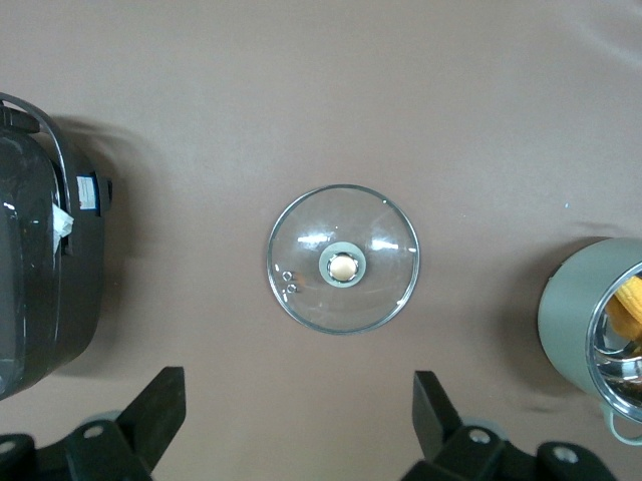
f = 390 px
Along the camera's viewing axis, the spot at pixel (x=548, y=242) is 61.3 cm out.
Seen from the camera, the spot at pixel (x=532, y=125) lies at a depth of 59.5 cm.
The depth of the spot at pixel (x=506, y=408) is 64.2 cm.
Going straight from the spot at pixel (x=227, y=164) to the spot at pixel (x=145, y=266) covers 21.0 cm.
